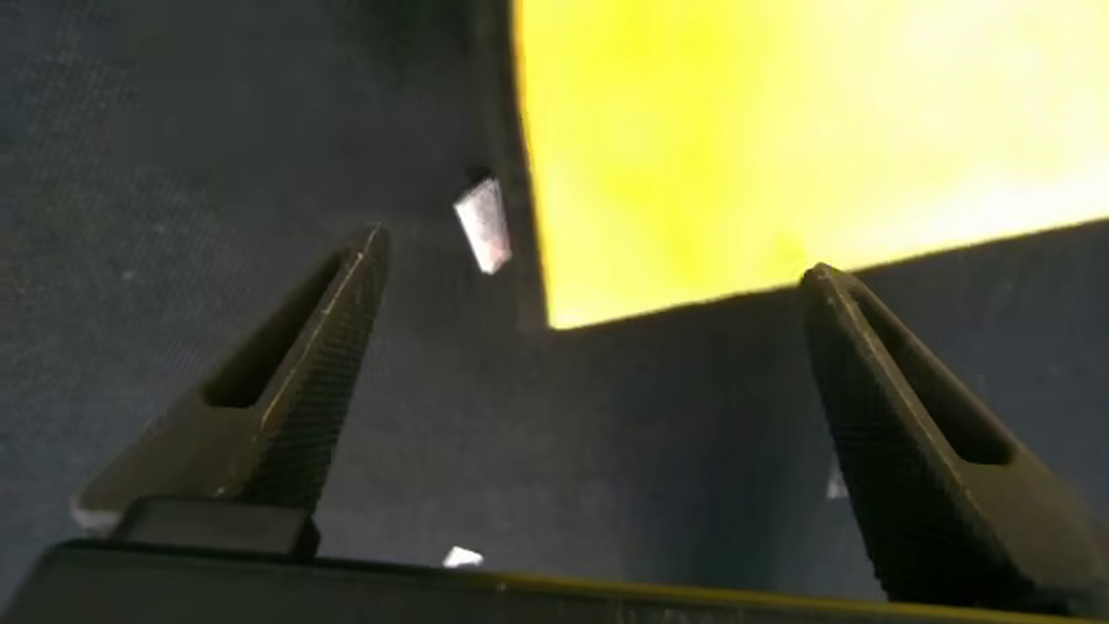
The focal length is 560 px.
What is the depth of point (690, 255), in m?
0.172
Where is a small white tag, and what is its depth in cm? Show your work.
Position in the image: (484, 224)
Endpoints: (472, 187), (504, 262)
Apparent span = √((504 − 472)² + (262 − 187)²) = 82 px
Real span ≈ 2.5 cm
Distance from the camera = focal length × real span / apparent span = 560 × 2.5 / 82 = 17.1 cm
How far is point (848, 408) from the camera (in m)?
0.101
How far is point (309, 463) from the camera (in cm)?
8.9
